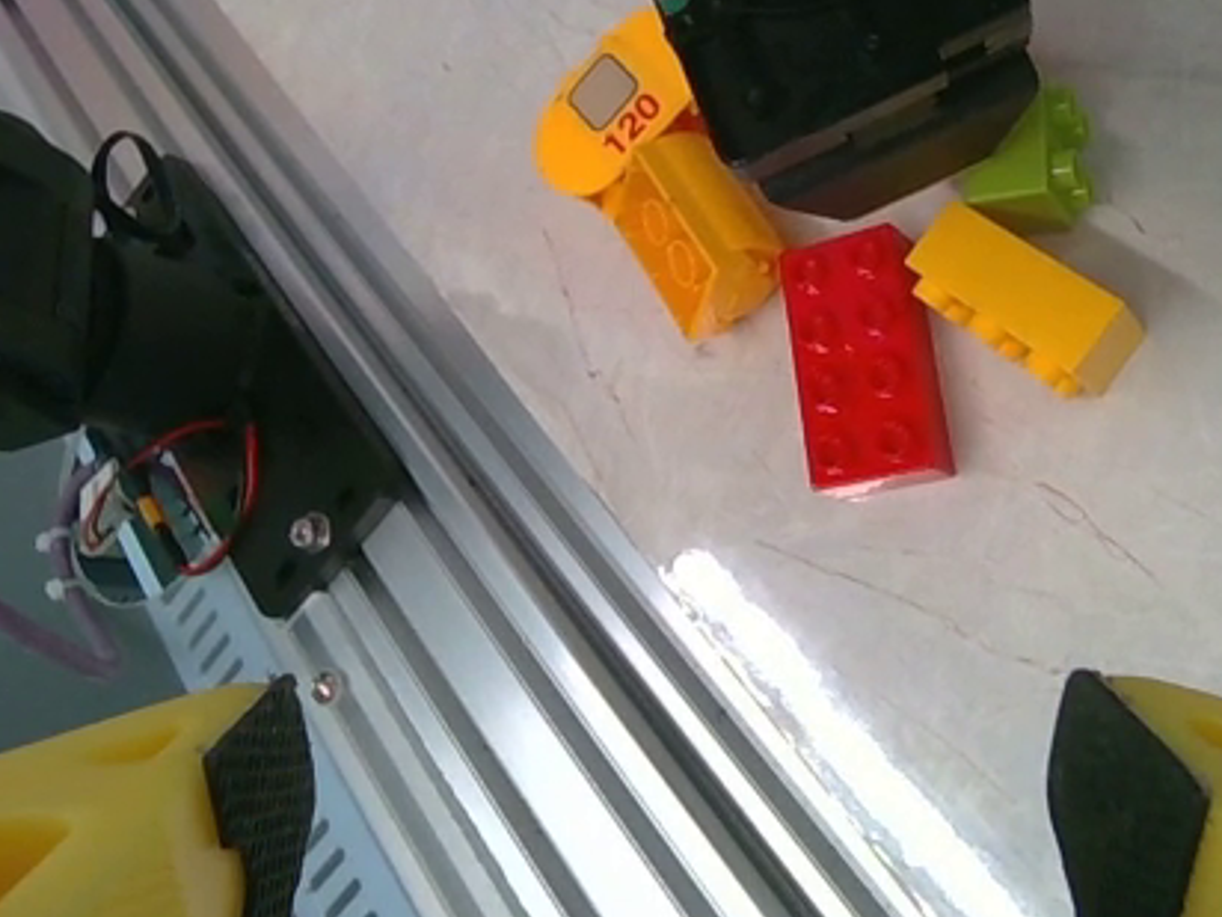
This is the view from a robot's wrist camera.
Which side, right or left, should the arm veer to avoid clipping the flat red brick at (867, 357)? left
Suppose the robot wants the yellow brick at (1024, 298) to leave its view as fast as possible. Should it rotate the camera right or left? left
